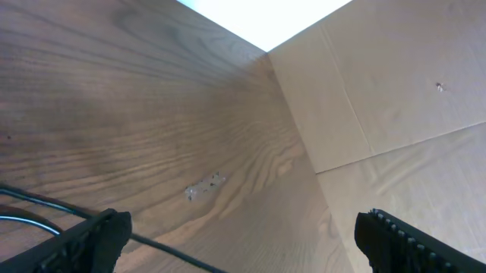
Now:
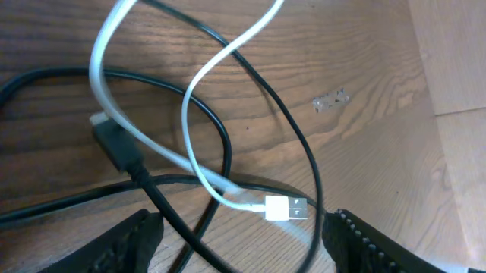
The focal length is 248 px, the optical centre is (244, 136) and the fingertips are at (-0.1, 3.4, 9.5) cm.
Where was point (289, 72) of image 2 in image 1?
[158, 169]
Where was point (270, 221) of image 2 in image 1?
out of view
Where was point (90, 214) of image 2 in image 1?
out of view
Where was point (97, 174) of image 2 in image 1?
out of view
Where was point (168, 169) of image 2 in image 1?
out of view
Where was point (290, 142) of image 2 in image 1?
[159, 237]
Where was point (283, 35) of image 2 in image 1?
[151, 136]
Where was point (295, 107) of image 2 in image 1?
[165, 201]
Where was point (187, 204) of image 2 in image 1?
out of view
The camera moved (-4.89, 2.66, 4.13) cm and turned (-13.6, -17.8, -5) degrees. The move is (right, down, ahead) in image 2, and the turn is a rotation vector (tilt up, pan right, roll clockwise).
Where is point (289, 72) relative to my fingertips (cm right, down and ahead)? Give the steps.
Match in image 1: (158, 169)
Lens distortion: small
Without the rotation = (158, 169) rotated by (13.6, 17.8, 5) degrees = (239, 105)
Disparity in x = 239 − 289 = -50 px
Pixels from centre = 239 − 244 = -5 px
Depth = (focal length × move right − pixels from centre × move ahead) ÷ disparity = (248 × (-4.89) − (-5) × 4.13) ÷ (-50) = (-1212.72 − (-20.65)) ÷ (-50) = -1192.07 ÷ (-50) = 23.8 cm
Right of the camera = (x − centre x) × depth ÷ focal length = (289 − 244) × 23.8 ÷ 248 = 4.3 cm
Down from the camera = (y − centre y) × depth ÷ focal length = (72 − 136) × 23.8 ÷ 248 = -6.1 cm
From the fingertips = (right, down, depth) − fingertips = (4.3, -6.1, 23.8) − (-0.1, 3.4, 9.5) = (4.4, -9.5, 14.3) cm
Between the fingers? no
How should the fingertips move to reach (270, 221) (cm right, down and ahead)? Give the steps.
Match in image 1: out of view, so can't triangulate
Estimated depth ≈ 18.9 cm
Right of the camera = (x − centre x) × depth ÷ focal length = (270 − 244) × 18.9 ÷ 248 = 2.0 cm
Down from the camera = (y − centre y) × depth ÷ focal length = (221 − 136) × 18.9 ÷ 248 = 6.5 cm
From the fingertips = (right, down, depth) − fingertips = (2.0, 6.5, 18.9) − (-0.1, 3.4, 9.5) = (2.1, 3.1, 9.4) cm
Between the fingers? no
